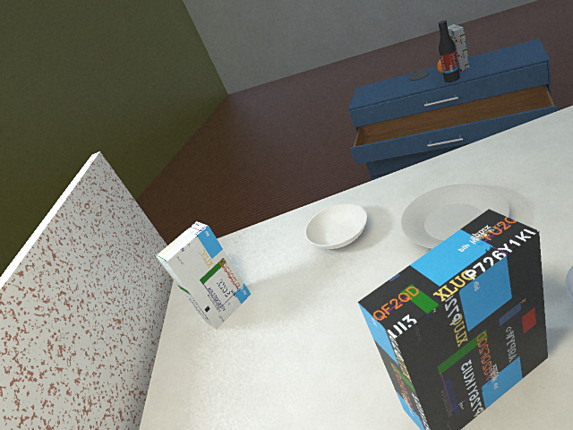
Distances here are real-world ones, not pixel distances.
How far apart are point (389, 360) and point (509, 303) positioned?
13.6 centimetres

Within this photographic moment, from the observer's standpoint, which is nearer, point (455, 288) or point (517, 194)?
point (455, 288)

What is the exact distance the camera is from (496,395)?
1.611ft

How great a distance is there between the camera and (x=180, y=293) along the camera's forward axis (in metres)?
0.903

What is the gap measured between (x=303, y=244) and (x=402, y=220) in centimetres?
21.0

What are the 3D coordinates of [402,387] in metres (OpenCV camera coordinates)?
(0.127, 0.188, 0.458)

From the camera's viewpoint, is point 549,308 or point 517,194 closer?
point 549,308

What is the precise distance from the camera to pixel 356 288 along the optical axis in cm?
72.0

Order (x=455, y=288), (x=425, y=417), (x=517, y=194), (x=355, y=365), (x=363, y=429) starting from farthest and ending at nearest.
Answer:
(x=517, y=194)
(x=355, y=365)
(x=363, y=429)
(x=425, y=417)
(x=455, y=288)

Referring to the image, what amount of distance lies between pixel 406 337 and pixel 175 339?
54.0 cm

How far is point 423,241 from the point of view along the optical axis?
726mm

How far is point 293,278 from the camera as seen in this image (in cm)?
80.3

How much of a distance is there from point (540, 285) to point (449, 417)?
6.83 inches

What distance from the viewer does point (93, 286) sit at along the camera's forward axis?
71.5 cm

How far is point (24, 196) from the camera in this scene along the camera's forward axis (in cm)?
246.9

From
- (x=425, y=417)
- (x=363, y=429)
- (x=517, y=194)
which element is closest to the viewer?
(x=425, y=417)

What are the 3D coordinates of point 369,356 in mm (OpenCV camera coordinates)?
(120, 204, 608)

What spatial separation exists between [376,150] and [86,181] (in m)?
1.237

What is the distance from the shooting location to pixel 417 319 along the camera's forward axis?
37.5cm

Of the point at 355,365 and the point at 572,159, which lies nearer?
the point at 355,365

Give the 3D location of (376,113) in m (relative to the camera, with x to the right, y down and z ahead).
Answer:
(0.394, -0.445, 1.838)

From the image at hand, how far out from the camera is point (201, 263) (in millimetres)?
724

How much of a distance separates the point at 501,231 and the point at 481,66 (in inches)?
60.31
